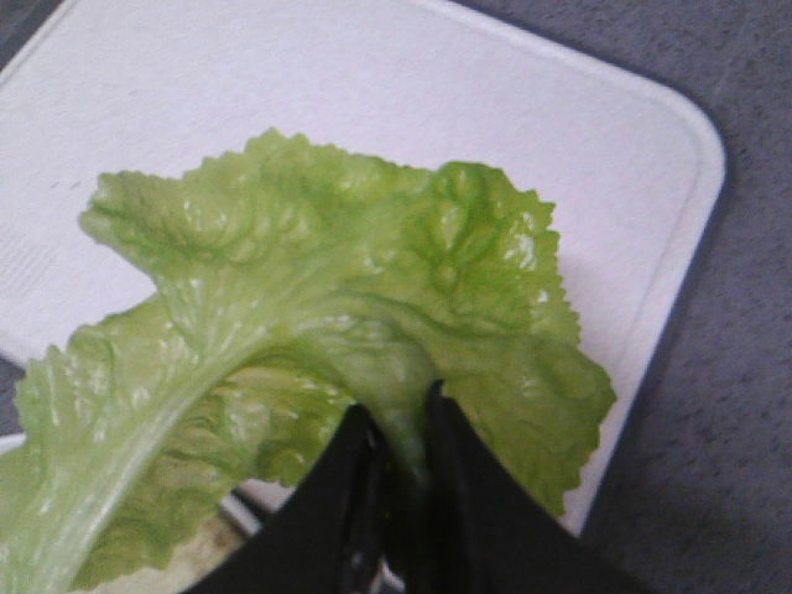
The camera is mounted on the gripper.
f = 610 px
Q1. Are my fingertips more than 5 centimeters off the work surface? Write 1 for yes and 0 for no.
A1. 1

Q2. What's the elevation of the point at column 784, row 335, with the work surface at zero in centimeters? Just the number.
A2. 0.0

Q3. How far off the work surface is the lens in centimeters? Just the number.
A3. 22.9

